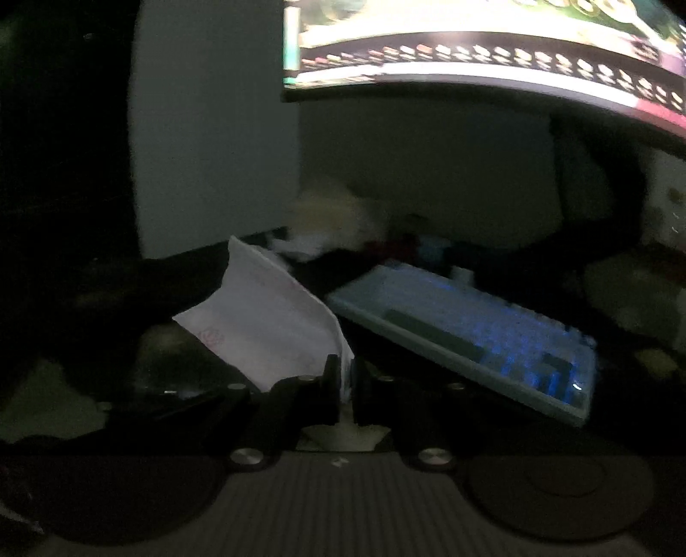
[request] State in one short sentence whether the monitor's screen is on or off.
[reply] The monitor's screen is on.
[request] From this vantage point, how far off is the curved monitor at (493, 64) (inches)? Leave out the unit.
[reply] 8.2
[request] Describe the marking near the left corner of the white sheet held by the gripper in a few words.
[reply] Faint reddish print
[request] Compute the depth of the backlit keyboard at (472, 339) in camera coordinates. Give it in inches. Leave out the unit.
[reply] 12.1
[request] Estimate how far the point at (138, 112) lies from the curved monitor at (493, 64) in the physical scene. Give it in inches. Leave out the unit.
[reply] 47.7
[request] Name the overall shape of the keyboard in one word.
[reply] Rectangular
